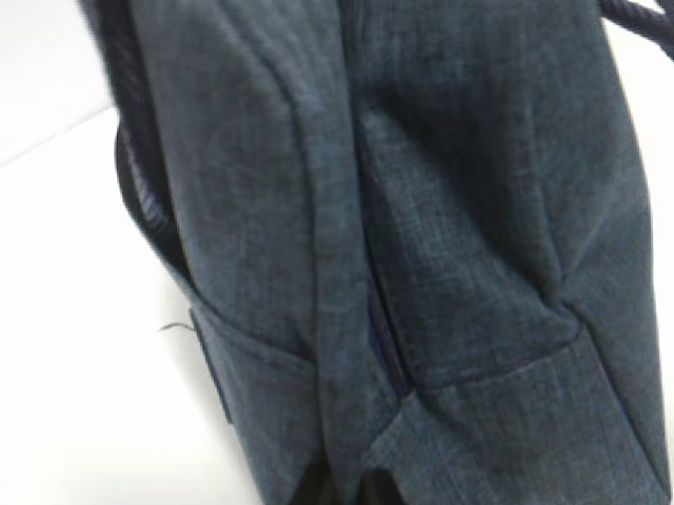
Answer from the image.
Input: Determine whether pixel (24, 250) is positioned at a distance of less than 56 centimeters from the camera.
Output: yes
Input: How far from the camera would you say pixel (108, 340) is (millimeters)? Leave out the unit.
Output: 281
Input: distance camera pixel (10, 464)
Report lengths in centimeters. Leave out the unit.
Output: 24.0
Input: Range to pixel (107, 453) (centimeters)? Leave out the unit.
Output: 23.6
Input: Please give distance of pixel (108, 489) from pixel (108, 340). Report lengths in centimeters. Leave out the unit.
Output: 8.1
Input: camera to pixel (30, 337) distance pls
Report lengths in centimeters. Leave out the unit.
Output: 29.2
